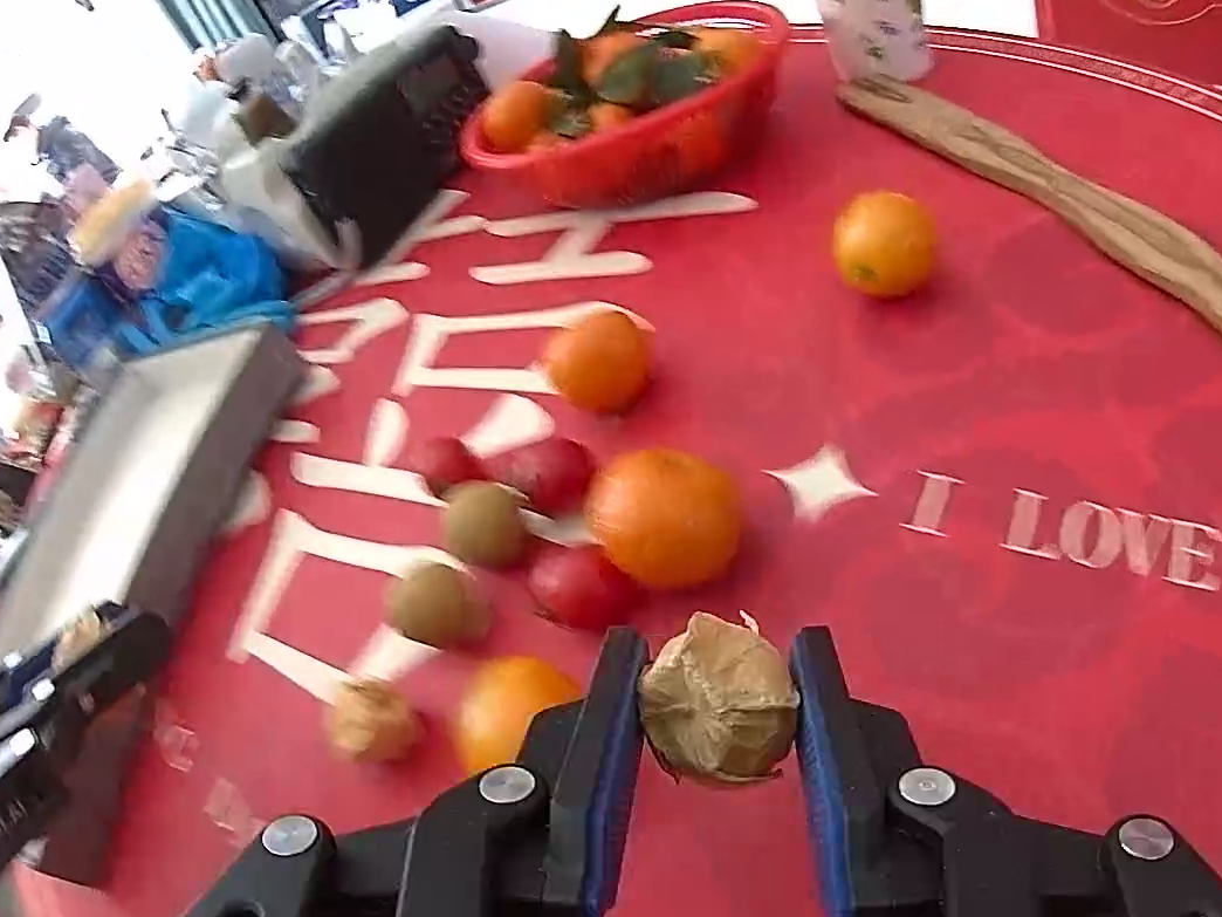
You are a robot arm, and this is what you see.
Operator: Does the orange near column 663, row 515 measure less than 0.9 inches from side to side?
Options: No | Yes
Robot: No
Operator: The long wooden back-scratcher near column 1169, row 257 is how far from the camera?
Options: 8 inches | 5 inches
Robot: 8 inches
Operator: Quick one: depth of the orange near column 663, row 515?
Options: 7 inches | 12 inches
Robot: 7 inches
